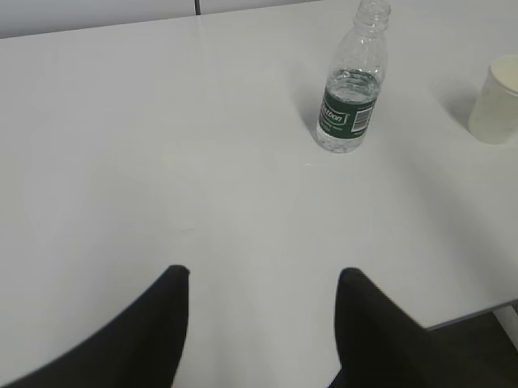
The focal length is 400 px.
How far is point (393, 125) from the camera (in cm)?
51.6
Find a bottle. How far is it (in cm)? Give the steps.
Pixel: (350, 89)
Opposite edges: (331, 66), (381, 83)
Size in pixels = √((381 − 331)² + (83 − 66)²) = 53 px
Actual size ≈ 5.3 cm
Distance = focal length × actual size / size in pixels = 400 × 5.3 / 53 = 40.0 cm
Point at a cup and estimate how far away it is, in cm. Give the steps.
Pixel: (497, 100)
Opposite edges: (492, 61), (492, 144)
Size in pixels = 144 − 61 = 83 px
Actual size ≈ 9.9 cm
Distance = focal length × actual size / size in pixels = 400 × 9.9 / 83 = 47.7 cm
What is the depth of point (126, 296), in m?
0.367
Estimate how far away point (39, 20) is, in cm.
66.4
